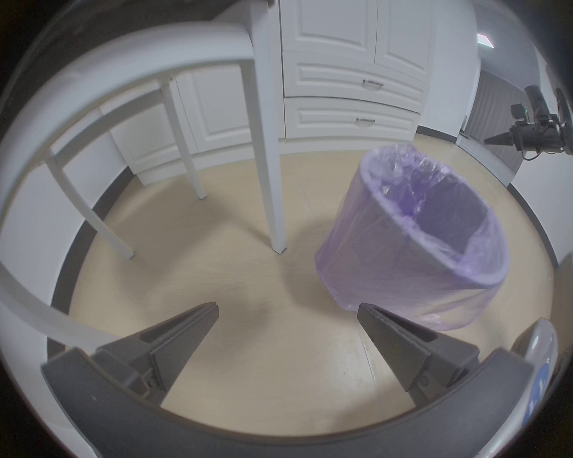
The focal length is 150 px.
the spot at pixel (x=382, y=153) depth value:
18.0 cm.
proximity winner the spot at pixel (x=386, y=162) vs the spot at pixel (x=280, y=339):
The spot at pixel (x=386, y=162).
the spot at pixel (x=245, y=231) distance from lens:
41.8 cm.
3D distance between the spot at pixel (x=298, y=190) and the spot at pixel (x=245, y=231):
23.4 cm.
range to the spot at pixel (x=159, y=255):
37.1 cm.
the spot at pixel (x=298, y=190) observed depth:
52.5 cm.
